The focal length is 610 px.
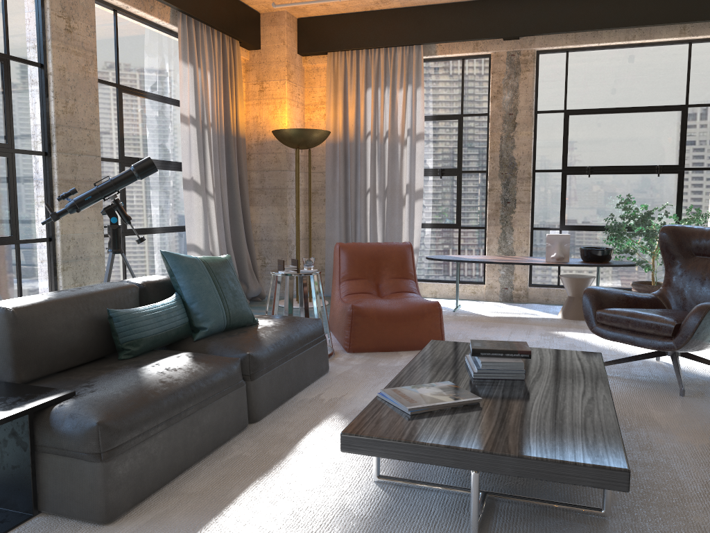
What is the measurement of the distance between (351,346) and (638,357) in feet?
6.23

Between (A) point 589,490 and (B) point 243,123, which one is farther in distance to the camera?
(B) point 243,123

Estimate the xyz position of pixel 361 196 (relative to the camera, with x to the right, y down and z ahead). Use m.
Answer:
(0.07, -0.79, 7.00)

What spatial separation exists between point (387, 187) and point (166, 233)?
8.04 ft

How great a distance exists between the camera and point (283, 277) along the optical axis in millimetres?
7131

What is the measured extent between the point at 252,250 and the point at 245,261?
9.7 inches

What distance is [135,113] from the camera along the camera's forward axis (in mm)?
5398

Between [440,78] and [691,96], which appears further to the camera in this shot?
[440,78]

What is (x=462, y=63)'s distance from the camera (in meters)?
6.81

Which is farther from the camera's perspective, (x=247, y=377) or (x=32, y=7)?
(x=32, y=7)

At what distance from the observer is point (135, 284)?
317 cm

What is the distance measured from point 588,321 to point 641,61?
3.66 m

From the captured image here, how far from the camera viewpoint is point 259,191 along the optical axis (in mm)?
7120

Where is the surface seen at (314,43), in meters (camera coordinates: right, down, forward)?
(-0.47, -2.56, 7.06)

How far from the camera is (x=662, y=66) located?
619 centimetres

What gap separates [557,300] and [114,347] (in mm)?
5032

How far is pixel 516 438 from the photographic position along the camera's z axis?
2.02 meters

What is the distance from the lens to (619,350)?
4569mm

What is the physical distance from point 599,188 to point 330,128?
9.97 ft

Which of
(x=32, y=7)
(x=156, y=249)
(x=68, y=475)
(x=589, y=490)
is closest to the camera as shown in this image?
(x=68, y=475)

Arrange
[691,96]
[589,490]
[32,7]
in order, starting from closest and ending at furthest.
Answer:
1. [589,490]
2. [32,7]
3. [691,96]

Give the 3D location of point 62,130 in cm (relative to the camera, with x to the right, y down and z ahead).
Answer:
(-216, -100, 453)

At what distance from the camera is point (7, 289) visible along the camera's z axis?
422 cm
